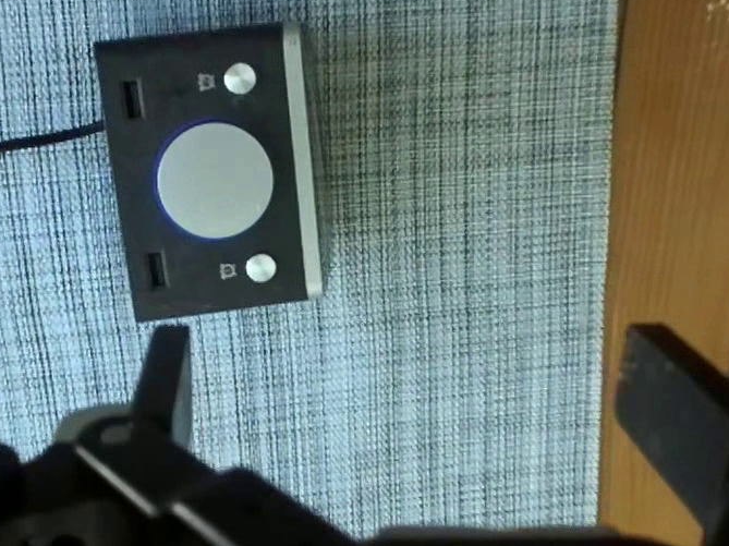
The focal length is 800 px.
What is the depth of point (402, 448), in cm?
36.7
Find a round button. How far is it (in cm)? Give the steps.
Pixel: (211, 165)
Endpoints: (214, 122), (214, 239)
Span in pixels = 239 - 122 = 117 px
Actual span ≈ 3.8 cm
Distance from the camera = focal length · actual span / span in pixels = 800 · 3.8 / 117 = 26.0 cm
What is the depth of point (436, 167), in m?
0.340
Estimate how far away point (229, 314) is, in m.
0.346
